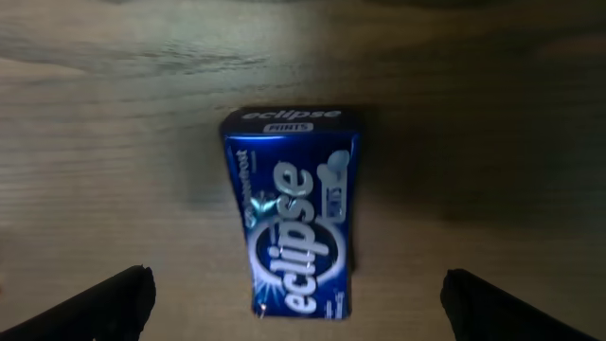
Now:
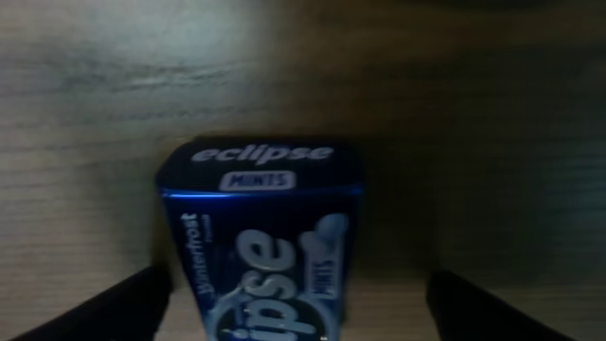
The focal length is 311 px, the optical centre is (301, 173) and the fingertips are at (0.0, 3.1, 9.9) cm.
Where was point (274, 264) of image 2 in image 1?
[299, 190]
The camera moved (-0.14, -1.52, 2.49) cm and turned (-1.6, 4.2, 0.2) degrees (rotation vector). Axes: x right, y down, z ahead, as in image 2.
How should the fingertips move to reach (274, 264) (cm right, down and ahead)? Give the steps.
In image 1: (299, 190)
Lens distortion: small
Without the rotation = (299, 190) rotated by (1.6, -4.2, -0.2) degrees = (276, 181)
Shift in y = 181 - 264 = -83 px
Pixels from centre = 181 - 173 = 8 px
Depth = (focal length · move down - pixels from centre · move ahead) / shift = (311 · (-1.52) - 8 · 2.49) / (-83) = (-472.72 - 19.92) / (-83) = -492.64 / (-83) = 5.9 cm
Right of the camera = (x - centre x) · depth / focal length = (274 - 301) · 5.9 / 311 = -0.5 cm
Down from the camera = (y - centre y) · depth / focal length = (264 - 173) · 5.9 / 311 = 1.7 cm
From the fingertips = (right, down, depth) - fingertips = (-0.5, 1.7, 5.9) - (0.0, 3.1, 9.9) = (-0.5, -1.4, -4.0) cm
Between the fingers? no
